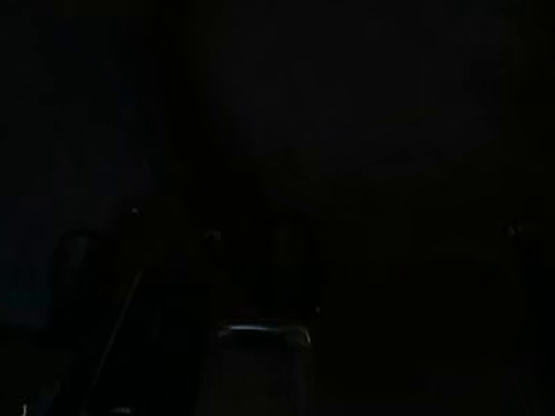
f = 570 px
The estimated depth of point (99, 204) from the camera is 27.5 in.
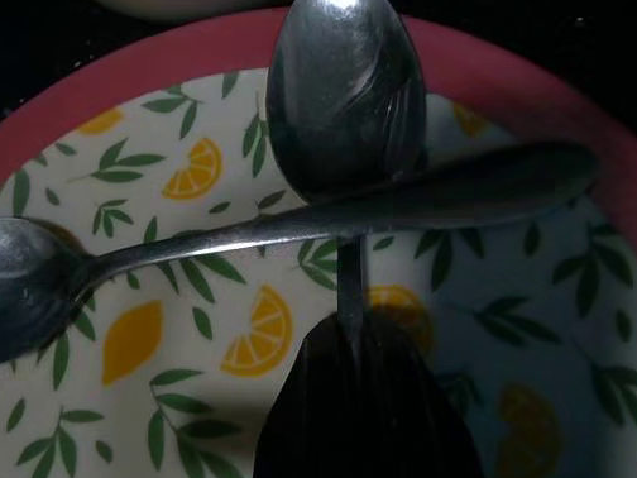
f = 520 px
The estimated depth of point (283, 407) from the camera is 3.2 in.
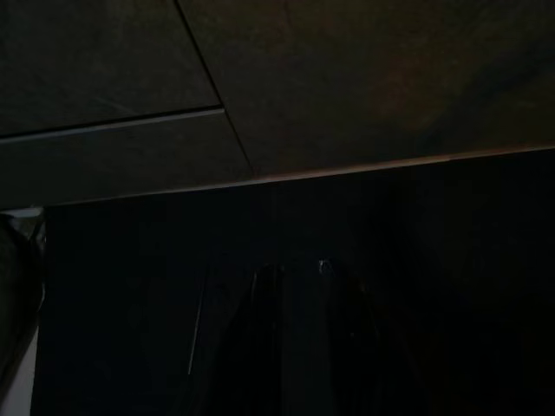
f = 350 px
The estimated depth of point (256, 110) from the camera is 15.9 in.
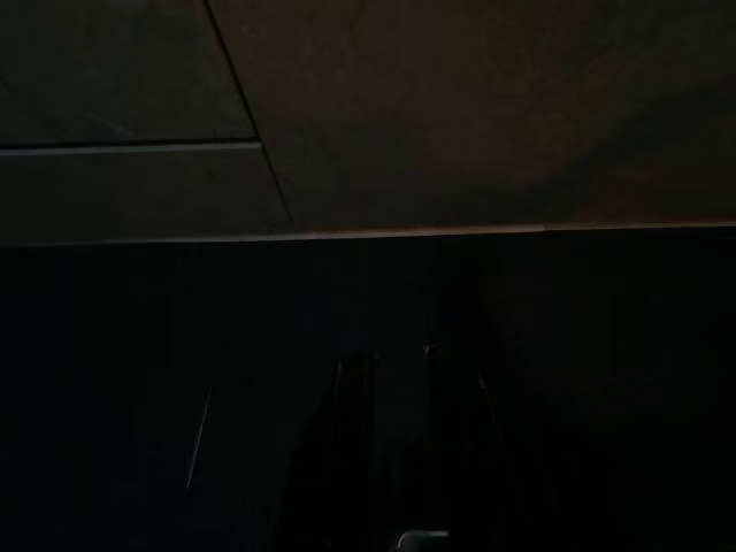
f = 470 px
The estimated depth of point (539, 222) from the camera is 26.0 in.
